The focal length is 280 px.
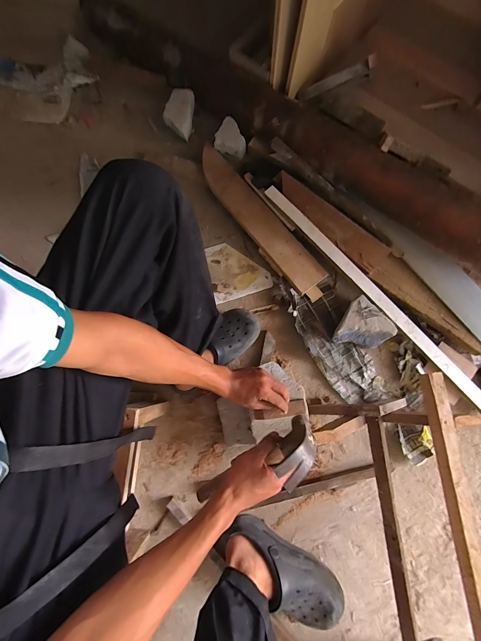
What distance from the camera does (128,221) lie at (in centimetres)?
33.8

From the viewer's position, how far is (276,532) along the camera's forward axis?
64.5 centimetres

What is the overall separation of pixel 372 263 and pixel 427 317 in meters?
0.20

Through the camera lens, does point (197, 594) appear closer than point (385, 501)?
No

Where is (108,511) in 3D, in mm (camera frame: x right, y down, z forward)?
(-185, 268, 393)

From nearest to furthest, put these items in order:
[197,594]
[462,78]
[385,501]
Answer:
1. [385,501]
2. [197,594]
3. [462,78]

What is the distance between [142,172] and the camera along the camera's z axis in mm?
334

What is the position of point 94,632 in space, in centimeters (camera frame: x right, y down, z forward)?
(-14.6, 31.3, 28.2)

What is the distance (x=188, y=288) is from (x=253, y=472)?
308 mm

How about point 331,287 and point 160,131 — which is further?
point 160,131

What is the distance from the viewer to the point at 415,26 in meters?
1.10

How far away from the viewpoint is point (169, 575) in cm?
32.3

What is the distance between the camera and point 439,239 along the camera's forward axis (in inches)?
27.03

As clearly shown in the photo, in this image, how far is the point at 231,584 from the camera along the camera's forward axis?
0.51 metres

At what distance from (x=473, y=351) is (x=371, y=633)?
70.4cm

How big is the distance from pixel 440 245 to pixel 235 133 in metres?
0.66

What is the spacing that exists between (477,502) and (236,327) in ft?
2.41

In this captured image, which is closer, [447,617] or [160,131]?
[447,617]

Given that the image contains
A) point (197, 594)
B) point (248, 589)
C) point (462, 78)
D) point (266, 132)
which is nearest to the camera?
point (248, 589)

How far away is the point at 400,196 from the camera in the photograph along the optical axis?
701mm

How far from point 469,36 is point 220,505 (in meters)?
1.87

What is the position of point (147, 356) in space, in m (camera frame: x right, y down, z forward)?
(-0.123, 0.048, 0.369)

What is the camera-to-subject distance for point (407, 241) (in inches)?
28.55
